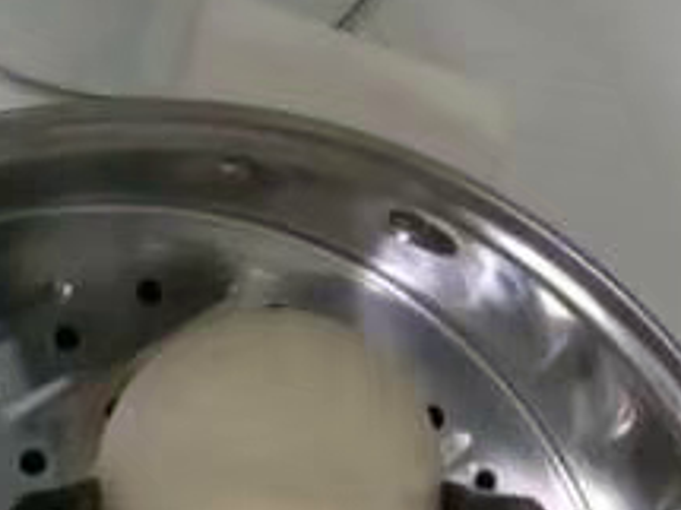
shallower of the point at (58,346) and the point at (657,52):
the point at (58,346)
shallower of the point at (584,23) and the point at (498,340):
the point at (498,340)
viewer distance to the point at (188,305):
0.268 m
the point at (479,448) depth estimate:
0.279 m
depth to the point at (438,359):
0.264 m
